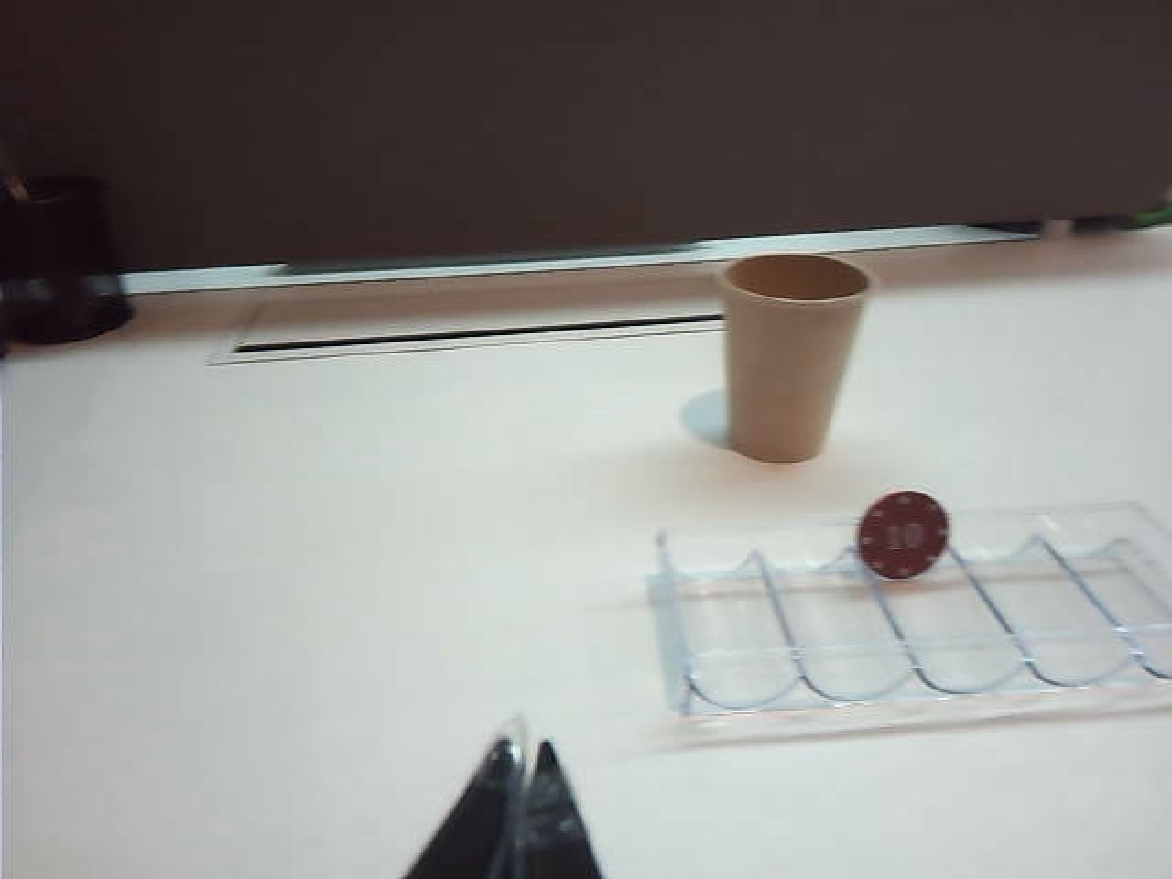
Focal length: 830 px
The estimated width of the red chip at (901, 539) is thirty-eight millimetres.
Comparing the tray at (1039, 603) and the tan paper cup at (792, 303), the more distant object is the tan paper cup.
